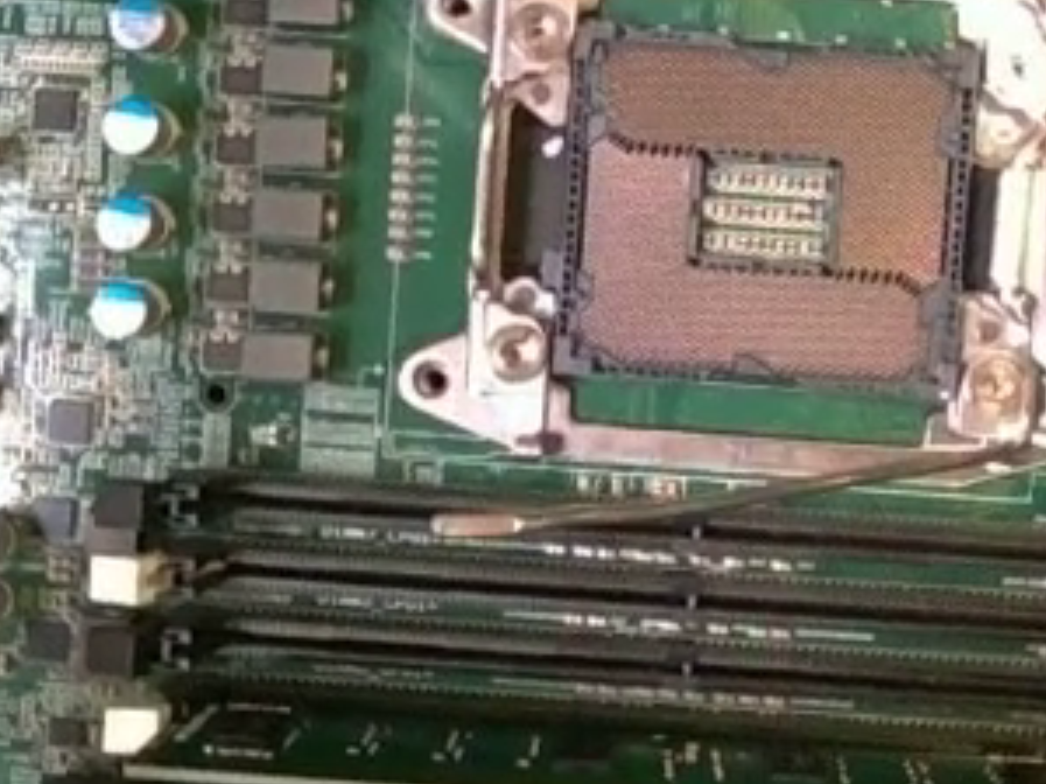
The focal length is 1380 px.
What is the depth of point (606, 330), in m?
0.20
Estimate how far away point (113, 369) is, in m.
0.21
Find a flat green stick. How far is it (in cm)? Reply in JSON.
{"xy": [662, 740], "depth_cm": 20.0}
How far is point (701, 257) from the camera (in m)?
0.20
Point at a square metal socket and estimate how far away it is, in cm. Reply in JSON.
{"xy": [753, 222], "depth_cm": 20.4}
